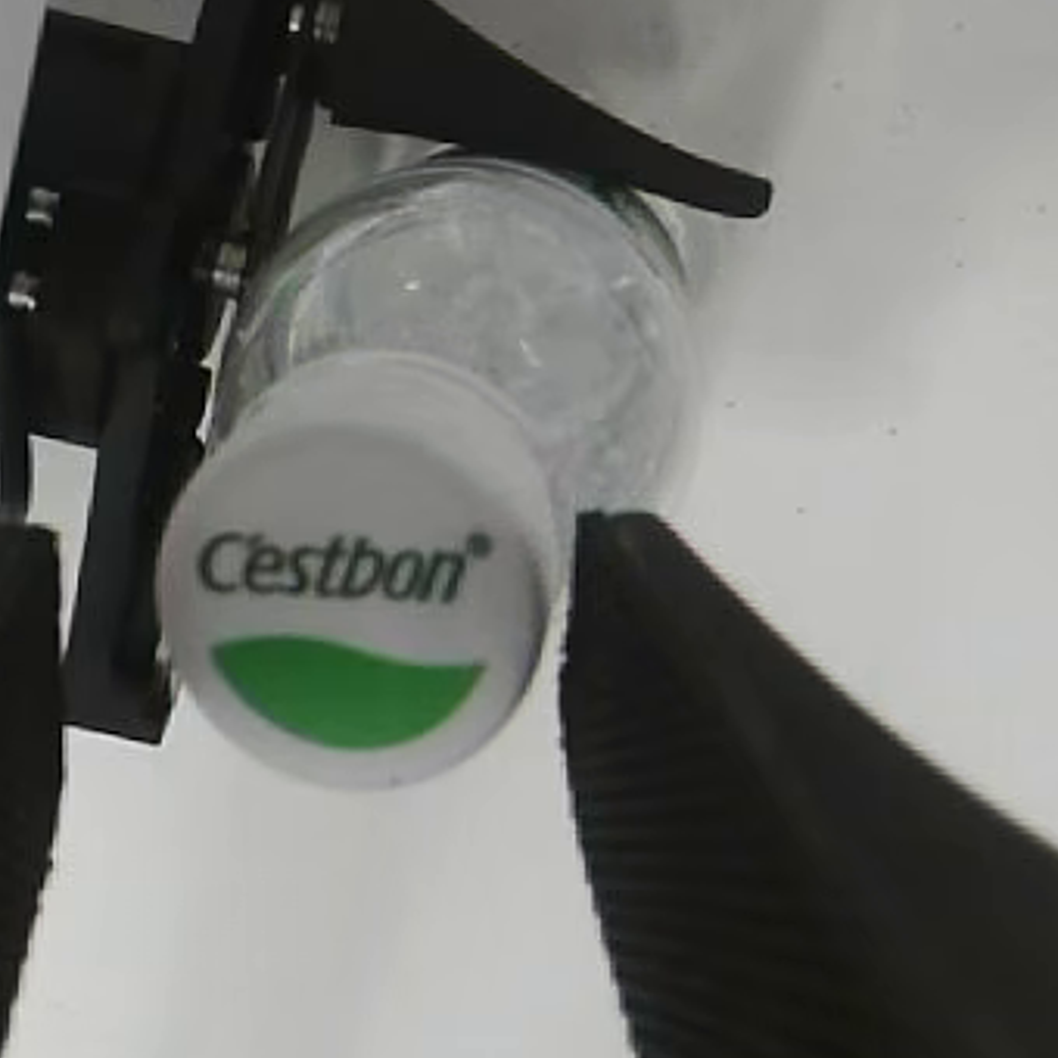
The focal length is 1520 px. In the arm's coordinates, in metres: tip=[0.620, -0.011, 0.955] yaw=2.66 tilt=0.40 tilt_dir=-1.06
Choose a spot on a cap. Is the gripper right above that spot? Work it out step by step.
Cap: at (356, 617)
Spot straight below the gripper: (317, 630)
Error right in the picture ≈ 0.005 m
Error up in the picture ≈ 0.004 m
Picture right, in the arm's axes = (cos(yaw), sin(yaw)) = (cos(2.66), sin(2.66)) = (-0.886, 0.463)
Picture up, in the arm's axes = (-sin(yaw), cos(yaw)) = (-0.463, -0.886)
Move = error right · picture right + error up · picture up = 0.005 · (-0.886, 0.463) + 0.004 · (-0.463, -0.886) = (-0.006, -0.001) m
Goal = tip + move = (0.620, -0.011) + (-0.006, -0.001) = (0.614, -0.012) m
Distance to move = √((-0.006)² + (-0.001)²) = 0.006 m
Lined up (within 0.02 m)? 0.006 < 0.02, so yes
